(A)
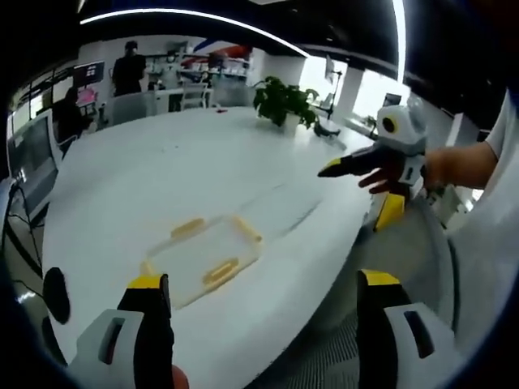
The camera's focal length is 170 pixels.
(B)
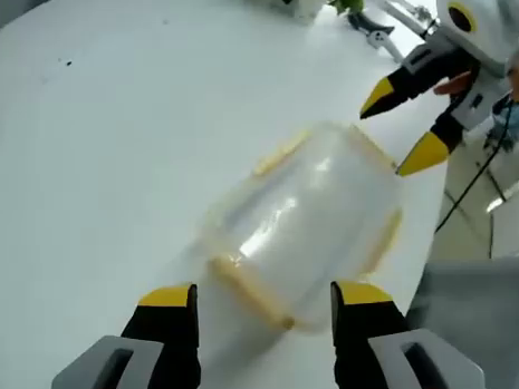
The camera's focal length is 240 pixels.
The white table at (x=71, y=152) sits twenty centimetres from the camera.
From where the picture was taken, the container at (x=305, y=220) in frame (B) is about twenty-four centimetres away.
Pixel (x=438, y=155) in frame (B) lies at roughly fifteen centimetres from the camera.
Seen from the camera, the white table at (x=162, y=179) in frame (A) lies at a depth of thirty-eight centimetres.
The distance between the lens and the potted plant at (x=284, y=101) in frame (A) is seventy-four centimetres.
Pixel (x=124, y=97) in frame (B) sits twenty-five centimetres from the camera.
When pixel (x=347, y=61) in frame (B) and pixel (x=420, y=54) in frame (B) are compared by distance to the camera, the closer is pixel (x=420, y=54) in frame (B).
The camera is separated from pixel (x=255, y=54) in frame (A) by four hundred forty-five centimetres.
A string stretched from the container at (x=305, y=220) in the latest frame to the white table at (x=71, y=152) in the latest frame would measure twenty-seven centimetres.
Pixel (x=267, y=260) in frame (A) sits twenty-seven centimetres from the camera.
